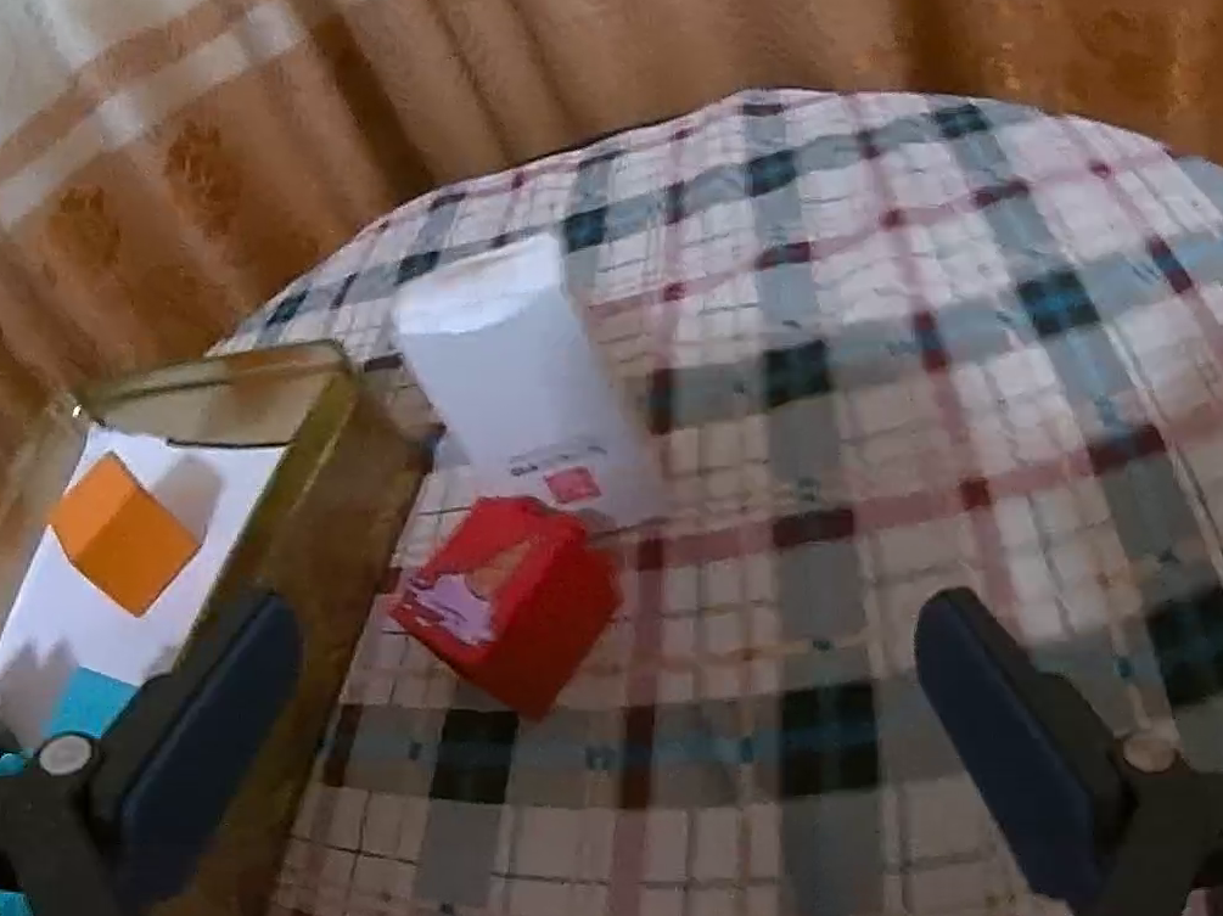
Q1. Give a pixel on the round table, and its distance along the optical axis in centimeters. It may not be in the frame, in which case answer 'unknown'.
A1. x=1054, y=404, 16.7 cm

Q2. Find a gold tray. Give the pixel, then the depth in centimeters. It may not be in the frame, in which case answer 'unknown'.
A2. x=312, y=453, 19.3 cm

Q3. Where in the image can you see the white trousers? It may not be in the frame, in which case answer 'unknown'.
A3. unknown

